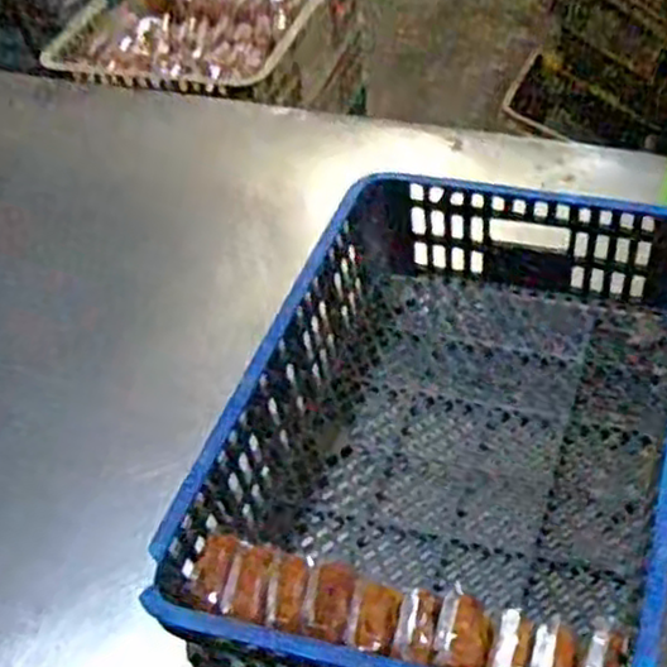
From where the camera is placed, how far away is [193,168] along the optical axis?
1342 millimetres

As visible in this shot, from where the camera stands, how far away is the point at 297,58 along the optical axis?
5.644ft

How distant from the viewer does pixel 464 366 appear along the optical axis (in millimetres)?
1027

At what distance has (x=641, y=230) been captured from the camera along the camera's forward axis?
98.3 cm

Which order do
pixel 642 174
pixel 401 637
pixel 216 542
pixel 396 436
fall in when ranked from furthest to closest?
1. pixel 642 174
2. pixel 396 436
3. pixel 216 542
4. pixel 401 637

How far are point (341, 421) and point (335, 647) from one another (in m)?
0.329

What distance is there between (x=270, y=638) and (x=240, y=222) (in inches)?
29.28

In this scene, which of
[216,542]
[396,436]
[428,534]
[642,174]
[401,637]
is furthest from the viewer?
[642,174]

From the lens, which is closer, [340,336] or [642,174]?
[340,336]

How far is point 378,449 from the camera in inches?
37.49

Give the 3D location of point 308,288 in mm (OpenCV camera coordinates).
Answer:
(-22, -43, 946)

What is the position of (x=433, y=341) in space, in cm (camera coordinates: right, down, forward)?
(12.3, 1.2, 105.4)

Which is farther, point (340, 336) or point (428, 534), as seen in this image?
point (340, 336)

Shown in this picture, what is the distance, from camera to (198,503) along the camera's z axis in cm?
78.0

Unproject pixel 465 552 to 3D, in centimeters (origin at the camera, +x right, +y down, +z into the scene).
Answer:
(13.2, 21.9, 84.5)

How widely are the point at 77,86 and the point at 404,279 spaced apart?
0.704 metres

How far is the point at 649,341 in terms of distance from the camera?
1.004 m

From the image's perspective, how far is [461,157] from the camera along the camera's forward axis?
133.8 centimetres

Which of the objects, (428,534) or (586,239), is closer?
(428,534)

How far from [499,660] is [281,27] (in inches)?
54.49

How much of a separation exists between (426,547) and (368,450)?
14.0cm

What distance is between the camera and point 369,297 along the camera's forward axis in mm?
1110

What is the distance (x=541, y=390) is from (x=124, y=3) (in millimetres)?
1335
